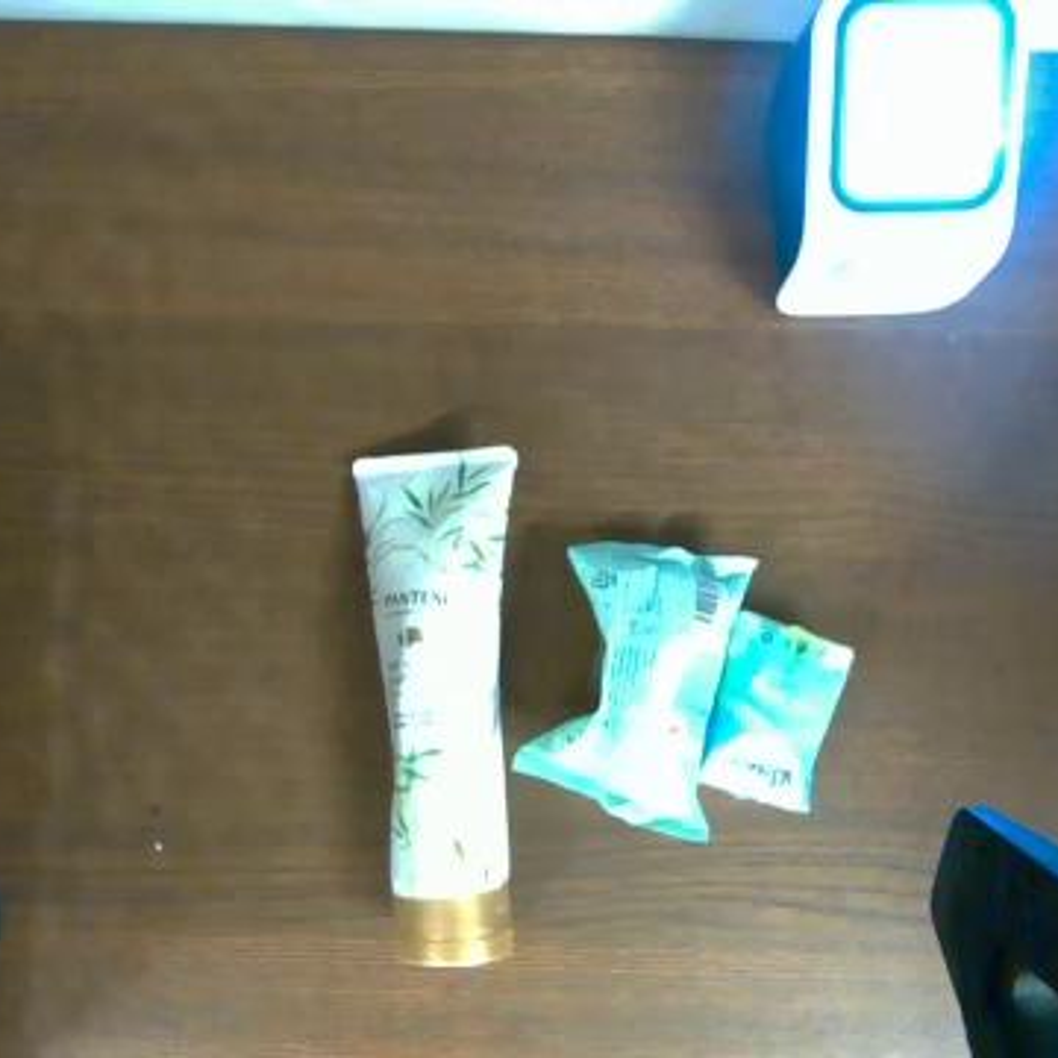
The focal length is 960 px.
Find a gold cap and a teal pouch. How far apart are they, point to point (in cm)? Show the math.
Gold cap: at (454, 930), depth ≈ 37.8 cm
Teal pouch: at (618, 753), depth ≈ 38.4 cm
Gap across the image ≈ 9.5 cm
Depth gap = 38.4 − 37.8 = 0.6 cm
Distance = √(gap across the image² + depth gap²) = √(9.5² + 0.6²) = 9.5 cm
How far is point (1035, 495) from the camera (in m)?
0.449
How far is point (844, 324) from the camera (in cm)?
45.8
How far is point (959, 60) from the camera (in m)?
0.386
